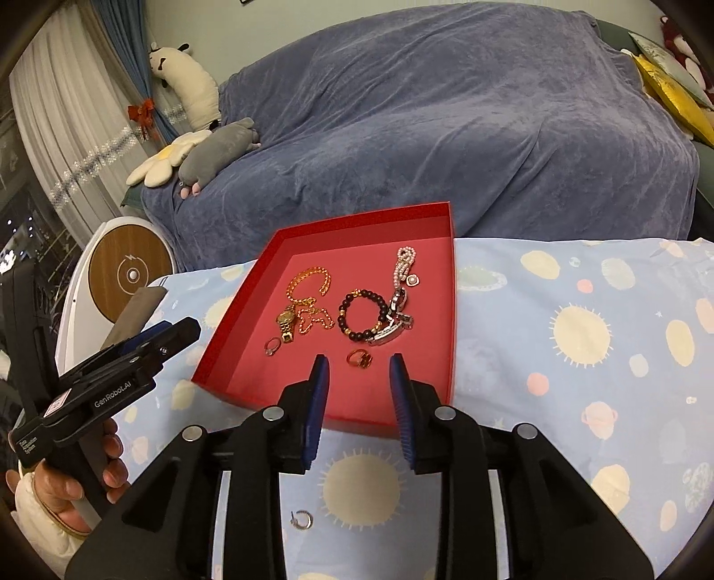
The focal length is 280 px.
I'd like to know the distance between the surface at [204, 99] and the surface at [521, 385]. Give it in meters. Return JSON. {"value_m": 1.976}
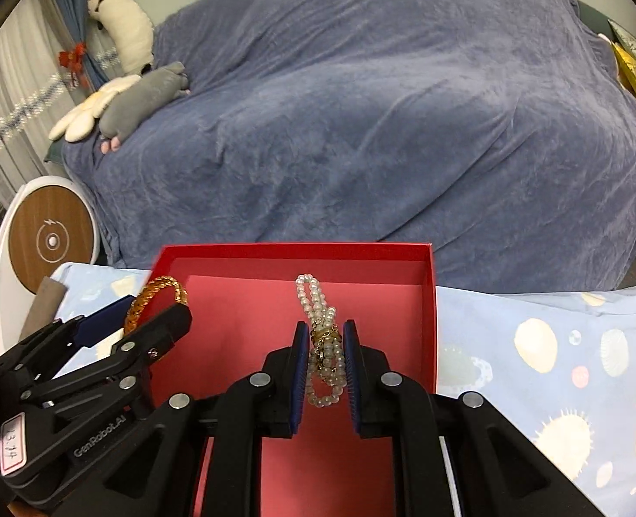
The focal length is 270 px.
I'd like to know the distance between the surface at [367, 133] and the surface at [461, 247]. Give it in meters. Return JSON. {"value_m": 0.340}
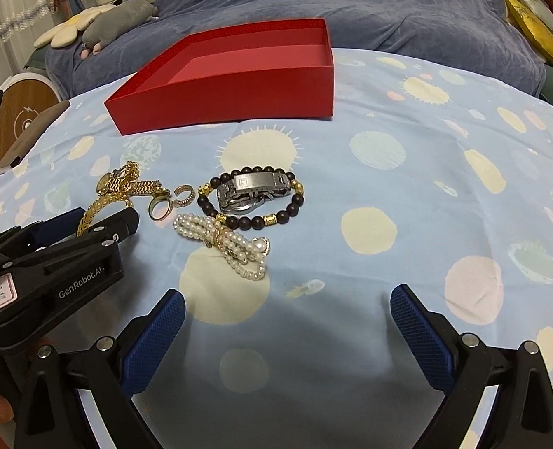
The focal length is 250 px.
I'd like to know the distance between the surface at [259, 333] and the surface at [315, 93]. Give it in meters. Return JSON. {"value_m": 0.183}
